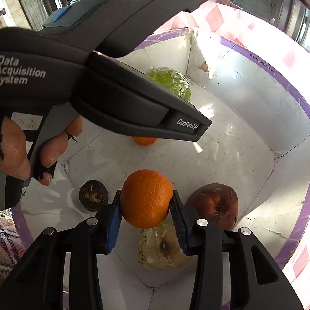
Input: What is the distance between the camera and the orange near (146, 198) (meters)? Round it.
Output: 0.09 meters.
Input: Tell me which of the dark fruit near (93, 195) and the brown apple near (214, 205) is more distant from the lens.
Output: It's the dark fruit.
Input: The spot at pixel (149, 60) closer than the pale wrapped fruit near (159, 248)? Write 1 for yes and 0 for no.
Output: 0
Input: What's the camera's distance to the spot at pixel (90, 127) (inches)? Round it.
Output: 9 inches from the camera.
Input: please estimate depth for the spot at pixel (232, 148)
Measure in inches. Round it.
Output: Looks like 8 inches.
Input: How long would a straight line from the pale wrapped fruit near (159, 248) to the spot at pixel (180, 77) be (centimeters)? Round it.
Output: Straight line: 18 centimeters.
